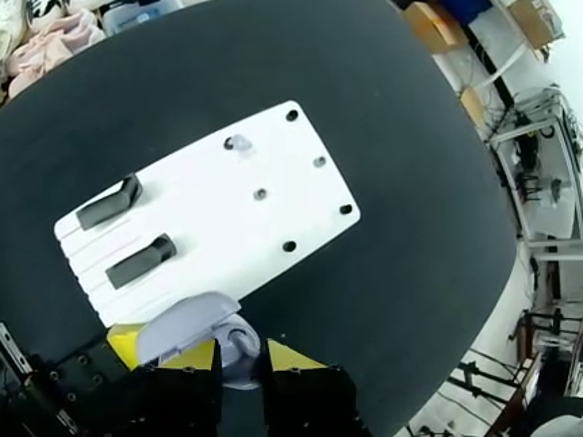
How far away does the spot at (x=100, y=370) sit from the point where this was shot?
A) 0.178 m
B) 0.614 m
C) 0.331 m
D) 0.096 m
D)
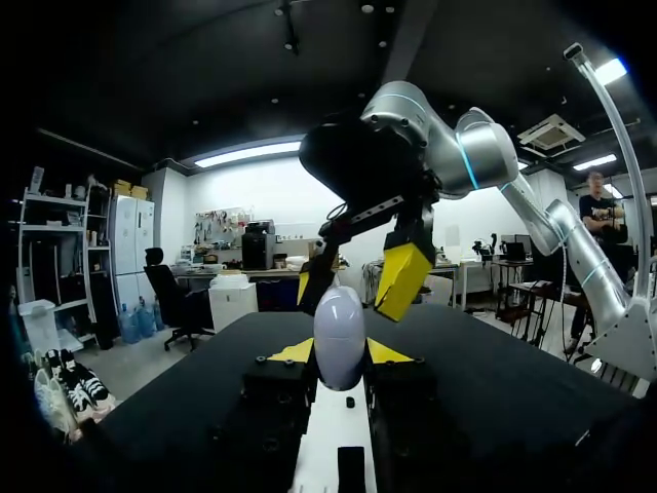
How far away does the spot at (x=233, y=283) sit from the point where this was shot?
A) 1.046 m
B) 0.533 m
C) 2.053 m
C)
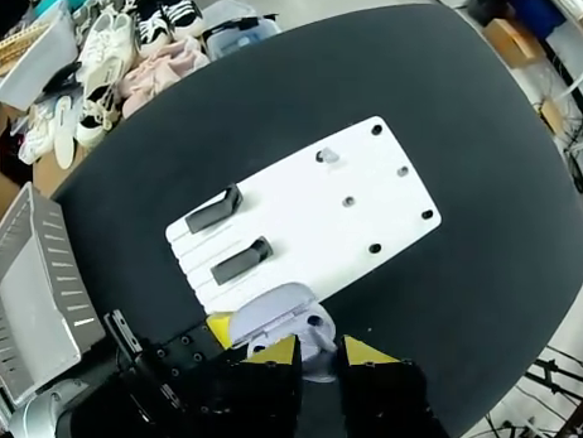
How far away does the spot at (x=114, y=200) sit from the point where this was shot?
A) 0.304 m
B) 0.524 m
A)
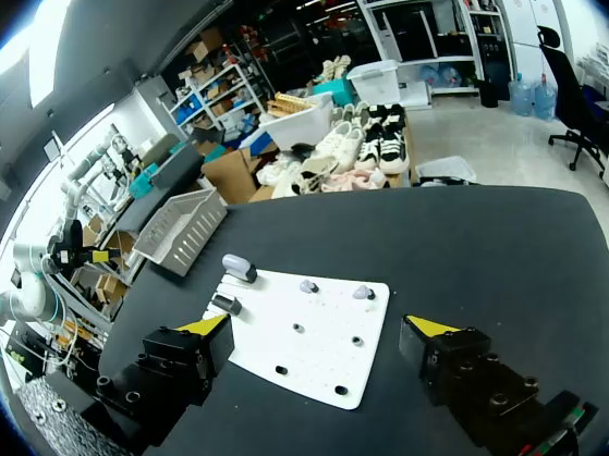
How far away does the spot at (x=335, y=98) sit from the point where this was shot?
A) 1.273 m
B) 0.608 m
A)
